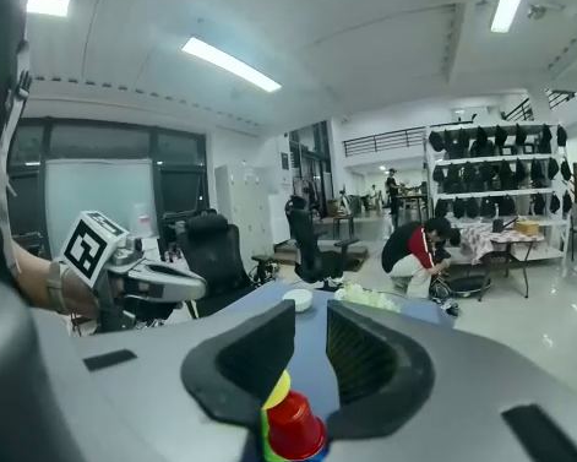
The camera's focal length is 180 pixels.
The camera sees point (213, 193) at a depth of 3.26 m.
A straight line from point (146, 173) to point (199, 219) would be 1.91 m long.
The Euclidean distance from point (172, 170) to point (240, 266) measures 2.32 m.
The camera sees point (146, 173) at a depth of 2.45 m.
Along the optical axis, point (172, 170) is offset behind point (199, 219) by 1.31 m.
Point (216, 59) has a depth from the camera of 1.22 m.
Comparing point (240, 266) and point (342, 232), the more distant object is point (342, 232).
